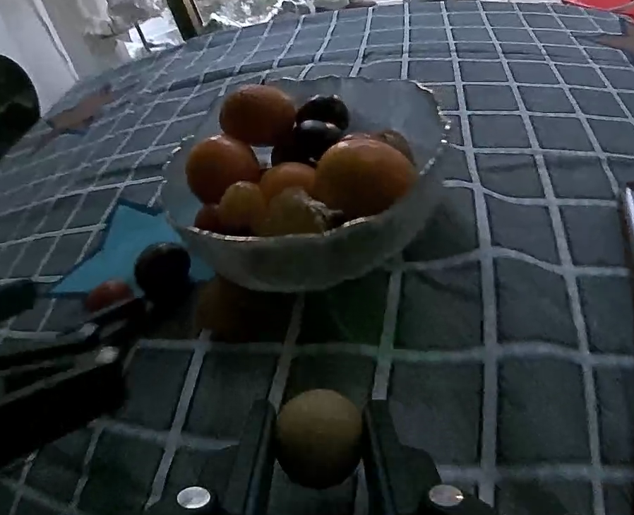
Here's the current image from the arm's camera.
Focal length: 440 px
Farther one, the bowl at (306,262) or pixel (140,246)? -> pixel (140,246)
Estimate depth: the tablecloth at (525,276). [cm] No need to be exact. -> 16
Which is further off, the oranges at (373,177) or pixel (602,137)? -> pixel (602,137)
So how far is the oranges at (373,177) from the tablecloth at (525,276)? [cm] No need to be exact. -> 7
